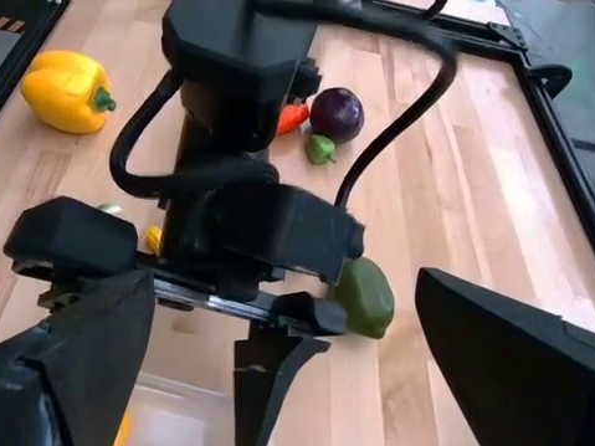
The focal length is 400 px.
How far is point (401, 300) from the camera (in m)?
0.403
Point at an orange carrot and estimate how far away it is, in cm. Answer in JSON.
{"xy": [295, 116], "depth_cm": 48.5}
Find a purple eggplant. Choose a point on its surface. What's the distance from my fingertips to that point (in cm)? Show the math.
Where the fingertips would meet: at (279, 293), depth ≈ 10.9 cm
Purple eggplant: at (338, 111), depth ≈ 47.7 cm
Ahead = object depth - fingertip depth = 47.7 - 10.9 = 36.8 cm
Right of the fingertips ≈ 10.6 cm
Down from the fingertips ≈ -15.3 cm
Straight-line distance = √(ahead² + right² + down²) = √(36.8² + 10.6² + (-15.3)²) = 41.2 cm
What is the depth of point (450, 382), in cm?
9.2
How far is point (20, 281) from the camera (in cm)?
35.0
